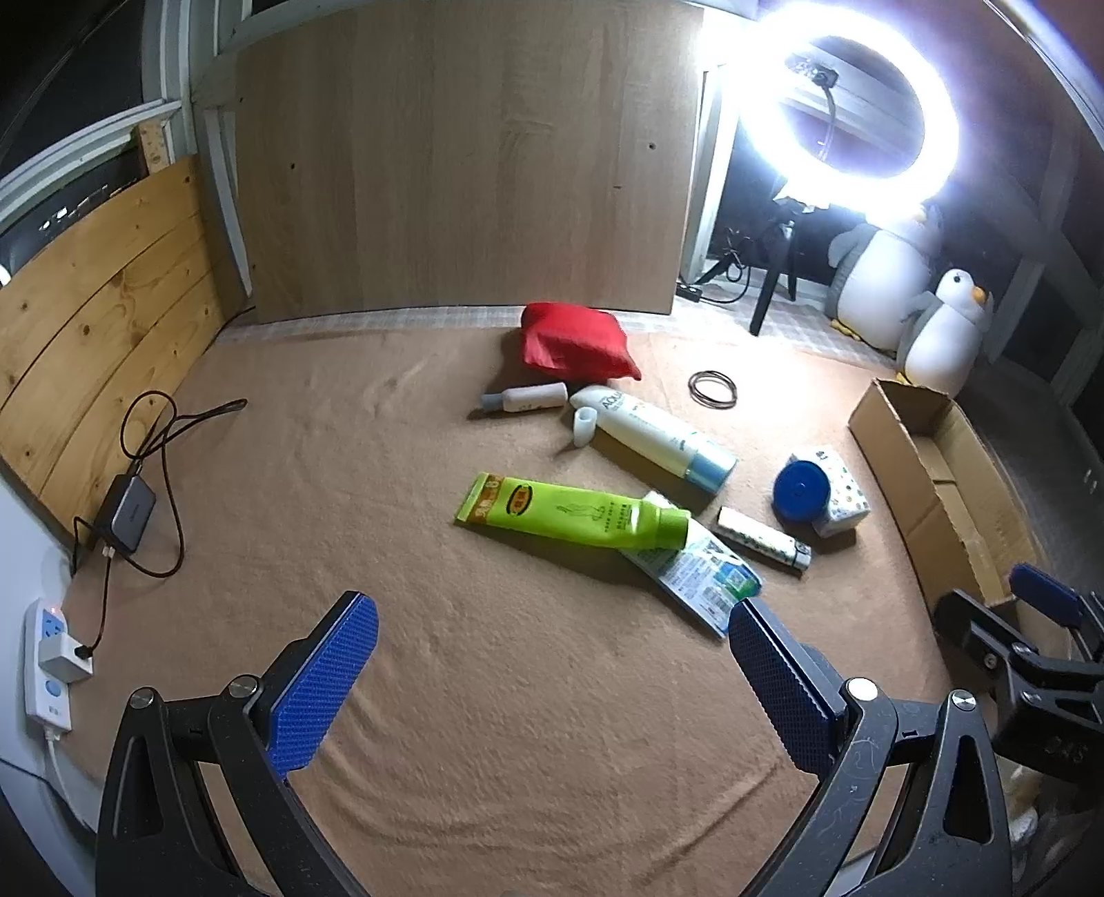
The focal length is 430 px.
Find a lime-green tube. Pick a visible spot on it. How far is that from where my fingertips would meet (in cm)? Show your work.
Where the fingertips would meet: at (553, 580), depth ≈ 13.1 cm
Lime-green tube: at (542, 509), depth ≈ 28.5 cm
Forward = object depth - fingertip depth = 28.5 - 13.1 = 15.4 cm
Right of the fingertips ≈ -0.8 cm
Down from the fingertips ≈ -0.8 cm
Distance = √(forward² + right² + down²) = √(15.4² + (-0.8)² + (-0.8)²) = 15.4 cm
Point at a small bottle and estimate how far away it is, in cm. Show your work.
Position in the image: (553, 394)
Opposite edges: (481, 404), (567, 393)
Span in pixels = √((567 - 481)² + (404 - 393)²) = 87 px
True span ≈ 7.3 cm
Distance = focal length × true span / span in pixels = 430 × 7.3 / 87 = 36.1 cm
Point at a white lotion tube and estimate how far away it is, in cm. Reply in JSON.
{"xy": [646, 428], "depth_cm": 32.3}
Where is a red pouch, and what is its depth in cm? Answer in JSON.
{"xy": [577, 343], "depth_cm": 35.4}
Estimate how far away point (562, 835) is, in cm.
16.6
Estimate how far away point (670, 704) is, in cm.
21.8
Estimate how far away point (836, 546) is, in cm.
29.0
